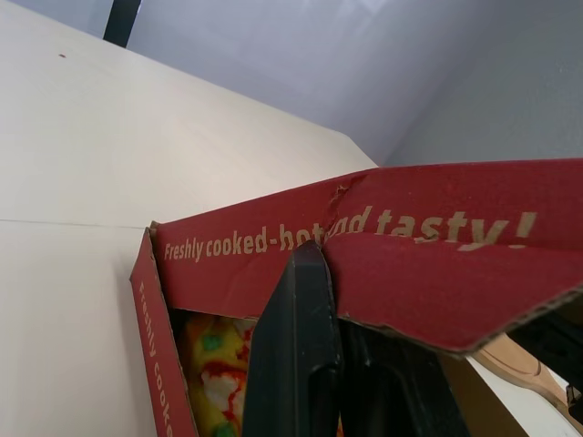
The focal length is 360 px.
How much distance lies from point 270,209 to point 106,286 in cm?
13.7

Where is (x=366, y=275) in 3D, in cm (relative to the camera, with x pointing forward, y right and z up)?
(6.7, 1.4, -1.1)

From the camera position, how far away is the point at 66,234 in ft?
0.714

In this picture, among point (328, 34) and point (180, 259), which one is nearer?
point (180, 259)

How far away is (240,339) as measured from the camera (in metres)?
0.203

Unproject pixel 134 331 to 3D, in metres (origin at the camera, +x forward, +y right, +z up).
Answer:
(0.191, -0.086, -0.061)

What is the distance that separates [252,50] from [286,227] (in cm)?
89.9

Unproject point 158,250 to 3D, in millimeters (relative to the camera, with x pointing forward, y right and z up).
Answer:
(192, -73, -17)

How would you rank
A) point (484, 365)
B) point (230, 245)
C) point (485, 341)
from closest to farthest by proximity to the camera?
1. point (485, 341)
2. point (230, 245)
3. point (484, 365)

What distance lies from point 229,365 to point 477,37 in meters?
1.023

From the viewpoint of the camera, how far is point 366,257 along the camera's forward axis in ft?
0.235

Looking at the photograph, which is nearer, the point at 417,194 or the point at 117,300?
the point at 417,194

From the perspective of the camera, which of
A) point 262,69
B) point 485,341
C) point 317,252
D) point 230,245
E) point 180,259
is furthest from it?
point 262,69

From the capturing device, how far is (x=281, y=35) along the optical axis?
90.3 centimetres

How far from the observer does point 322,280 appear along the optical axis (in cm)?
6.9

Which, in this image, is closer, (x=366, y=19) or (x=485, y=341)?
(x=485, y=341)

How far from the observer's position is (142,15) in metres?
0.725

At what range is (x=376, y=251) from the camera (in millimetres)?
71

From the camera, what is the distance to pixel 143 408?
0.165 metres

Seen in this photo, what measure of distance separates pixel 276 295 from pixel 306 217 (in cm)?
4.1

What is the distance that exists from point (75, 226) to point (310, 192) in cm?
18.9

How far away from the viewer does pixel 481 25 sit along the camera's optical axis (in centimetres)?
89.5

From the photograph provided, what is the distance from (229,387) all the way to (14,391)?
3.54 inches
